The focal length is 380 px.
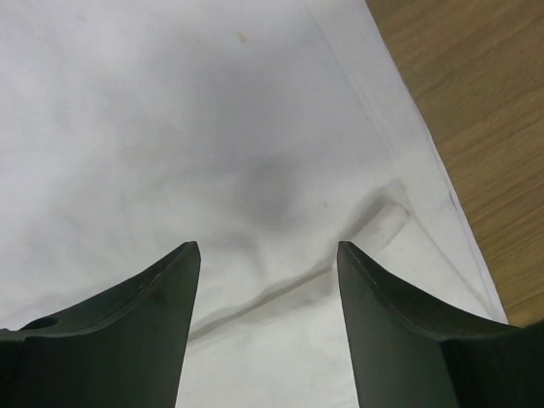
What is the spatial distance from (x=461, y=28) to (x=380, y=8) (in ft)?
0.128

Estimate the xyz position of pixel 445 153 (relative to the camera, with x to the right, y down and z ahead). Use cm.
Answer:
(8.7, -2.5, 19.0)

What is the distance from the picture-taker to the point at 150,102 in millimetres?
168

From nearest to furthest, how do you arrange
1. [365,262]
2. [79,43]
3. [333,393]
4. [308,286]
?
[365,262]
[79,43]
[308,286]
[333,393]

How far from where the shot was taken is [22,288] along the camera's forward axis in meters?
0.197

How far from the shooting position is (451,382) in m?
0.053

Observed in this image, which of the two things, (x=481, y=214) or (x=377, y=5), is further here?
(x=481, y=214)

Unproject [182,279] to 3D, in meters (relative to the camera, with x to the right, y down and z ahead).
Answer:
(-0.029, 0.025, 0.126)

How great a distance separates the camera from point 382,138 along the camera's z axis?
0.601 feet

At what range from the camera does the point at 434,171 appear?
0.192m

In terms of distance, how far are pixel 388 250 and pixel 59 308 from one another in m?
0.178

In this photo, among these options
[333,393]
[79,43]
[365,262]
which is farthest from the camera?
[333,393]

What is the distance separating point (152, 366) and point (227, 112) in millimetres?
112

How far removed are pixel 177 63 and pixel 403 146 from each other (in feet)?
0.367

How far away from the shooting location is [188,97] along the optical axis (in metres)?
0.168

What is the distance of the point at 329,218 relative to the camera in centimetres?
19.7

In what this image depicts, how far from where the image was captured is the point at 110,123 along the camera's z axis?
0.170 m

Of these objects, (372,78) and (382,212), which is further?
(382,212)

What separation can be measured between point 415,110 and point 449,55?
28 millimetres

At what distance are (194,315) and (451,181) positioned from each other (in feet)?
0.509

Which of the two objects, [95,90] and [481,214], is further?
[481,214]

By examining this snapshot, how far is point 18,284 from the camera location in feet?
0.642

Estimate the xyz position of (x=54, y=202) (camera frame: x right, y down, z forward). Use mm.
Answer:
(-102, -1, 181)
